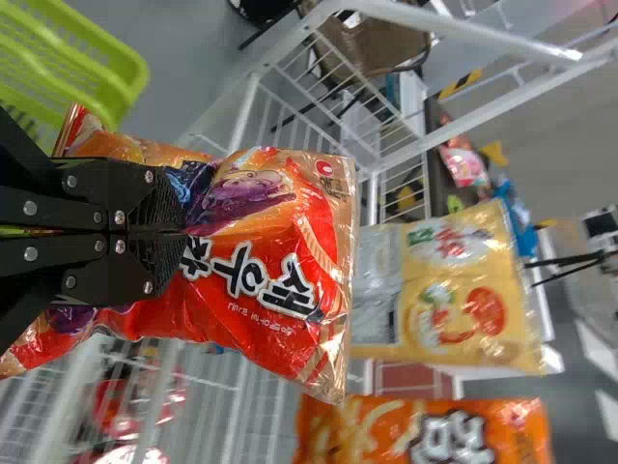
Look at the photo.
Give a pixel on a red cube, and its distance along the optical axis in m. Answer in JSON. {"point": null, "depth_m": null}
How far is the spot at pixel x=417, y=111 from where the picture was taken (m)? Answer in JSON. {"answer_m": 2.128}
Find a red snack bag. Give the pixel, then the depth in m. Answer in JSON. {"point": [280, 280], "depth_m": 0.160}
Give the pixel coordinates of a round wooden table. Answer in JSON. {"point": null}
How far does the camera sit from the spot at pixel x=109, y=384 (m)? Answer in JSON. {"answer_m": 0.674}
